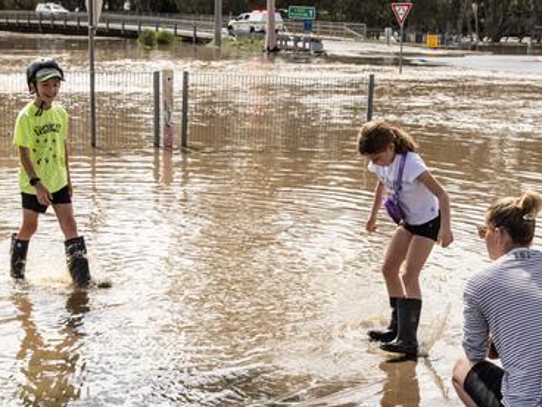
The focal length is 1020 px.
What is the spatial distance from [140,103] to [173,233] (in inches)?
536

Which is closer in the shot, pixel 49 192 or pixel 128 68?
pixel 49 192

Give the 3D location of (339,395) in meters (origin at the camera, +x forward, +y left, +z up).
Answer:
(5.78, -0.39, -1.09)

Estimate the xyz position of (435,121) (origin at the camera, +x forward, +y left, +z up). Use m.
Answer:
(21.40, -3.41, 1.70)

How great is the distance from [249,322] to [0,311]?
1795 mm

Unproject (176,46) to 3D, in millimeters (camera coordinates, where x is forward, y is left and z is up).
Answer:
(58773, 5475, 9035)

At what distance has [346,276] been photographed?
856 centimetres

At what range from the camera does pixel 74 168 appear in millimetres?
13975

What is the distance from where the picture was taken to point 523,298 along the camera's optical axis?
14.1ft

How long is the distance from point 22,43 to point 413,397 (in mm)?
58659

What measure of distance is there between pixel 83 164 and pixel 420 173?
890 cm

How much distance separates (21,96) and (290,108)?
6601 millimetres

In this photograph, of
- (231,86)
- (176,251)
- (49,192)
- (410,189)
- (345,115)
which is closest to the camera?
(410,189)

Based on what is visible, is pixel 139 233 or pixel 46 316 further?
pixel 139 233

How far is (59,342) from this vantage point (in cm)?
665

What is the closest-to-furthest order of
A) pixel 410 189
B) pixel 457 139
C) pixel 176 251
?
pixel 410 189 < pixel 176 251 < pixel 457 139

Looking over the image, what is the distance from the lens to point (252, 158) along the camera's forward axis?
1537 centimetres

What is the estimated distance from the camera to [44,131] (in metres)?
7.64

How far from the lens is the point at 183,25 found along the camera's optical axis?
232 ft

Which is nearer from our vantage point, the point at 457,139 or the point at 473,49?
the point at 457,139

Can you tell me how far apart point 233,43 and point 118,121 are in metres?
42.4

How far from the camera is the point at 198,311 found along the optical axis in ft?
24.5

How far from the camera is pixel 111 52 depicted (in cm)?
5106
